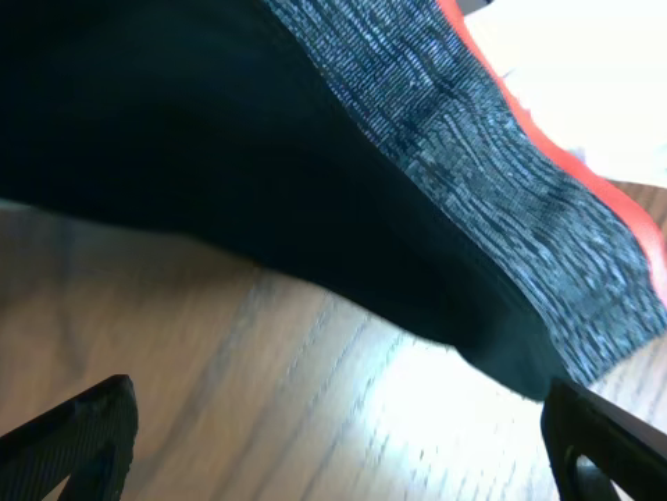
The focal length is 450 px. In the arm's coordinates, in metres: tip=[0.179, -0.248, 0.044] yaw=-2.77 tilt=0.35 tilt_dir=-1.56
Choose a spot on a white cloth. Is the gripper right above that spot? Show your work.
White cloth: pixel (596, 60)
Spot straight below the gripper: (316, 336)
Gap right in the picture ≈ 0.082 m
Gap up in the picture ≈ 0.086 m
Picture right, in the arm's axes = (cos(yaw), sin(yaw)) = (cos(-2.77), sin(-2.77)) = (-0.932, -0.363)
Picture up, in the arm's axes = (-sin(yaw), cos(yaw)) = (0.363, -0.932)
Move = gap right * picture right + gap up * picture up = 0.082 * (-0.932, -0.363) + 0.086 * (0.363, -0.932) = (-0.045, -0.110) m
New position = tip + move = (0.179, -0.248) + (-0.045, -0.110) = (0.134, -0.358) m
Length of the move = sqrt((-0.045)^2 + (-0.110)^2) = 0.119 m
Lined up (within 0.02 m)? 0.119 >= 0.02, so no
